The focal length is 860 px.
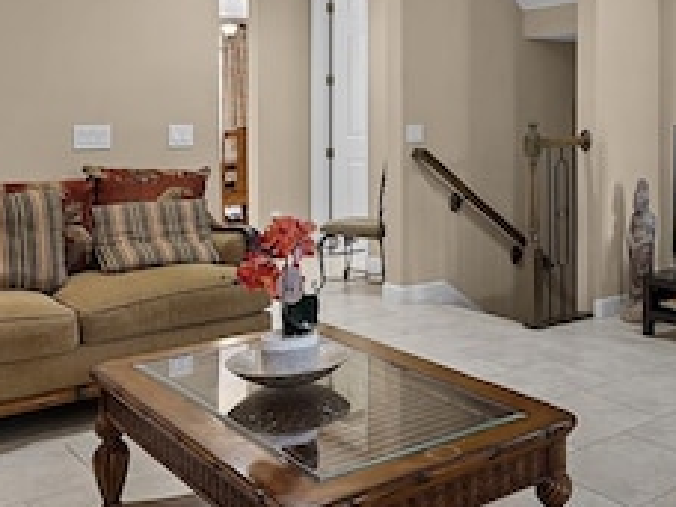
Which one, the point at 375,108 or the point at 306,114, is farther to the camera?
the point at 306,114

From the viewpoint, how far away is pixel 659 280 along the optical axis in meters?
4.61

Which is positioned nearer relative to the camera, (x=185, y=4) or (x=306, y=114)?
(x=185, y=4)

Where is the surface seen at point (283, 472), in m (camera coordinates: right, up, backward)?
(-0.09, -0.43, -1.93)

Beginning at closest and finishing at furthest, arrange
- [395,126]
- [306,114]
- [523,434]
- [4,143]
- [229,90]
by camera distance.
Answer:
[523,434]
[4,143]
[395,126]
[306,114]
[229,90]

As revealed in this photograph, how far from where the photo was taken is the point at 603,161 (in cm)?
495

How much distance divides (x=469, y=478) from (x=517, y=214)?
4498 millimetres

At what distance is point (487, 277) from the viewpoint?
6.22 meters

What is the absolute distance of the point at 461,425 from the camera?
2.11 m

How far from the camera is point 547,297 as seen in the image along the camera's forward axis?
21.4 feet

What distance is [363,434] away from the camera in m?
2.12

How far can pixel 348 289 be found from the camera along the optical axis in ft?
21.1

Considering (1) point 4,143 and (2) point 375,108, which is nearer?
(1) point 4,143

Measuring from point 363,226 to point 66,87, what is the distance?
209 centimetres

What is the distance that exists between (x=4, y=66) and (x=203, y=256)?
1351 millimetres

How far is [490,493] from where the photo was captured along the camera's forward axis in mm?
1994

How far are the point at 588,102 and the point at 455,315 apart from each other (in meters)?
1.57

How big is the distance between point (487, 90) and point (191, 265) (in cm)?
273

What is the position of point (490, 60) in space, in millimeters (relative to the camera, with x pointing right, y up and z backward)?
(1080, 1373, -5985)

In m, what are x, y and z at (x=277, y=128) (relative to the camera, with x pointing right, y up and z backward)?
(-0.48, 1.09, -7.63)

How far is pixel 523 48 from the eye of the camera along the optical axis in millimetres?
6113

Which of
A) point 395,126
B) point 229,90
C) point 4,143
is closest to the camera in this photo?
point 4,143

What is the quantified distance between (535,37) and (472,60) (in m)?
0.56
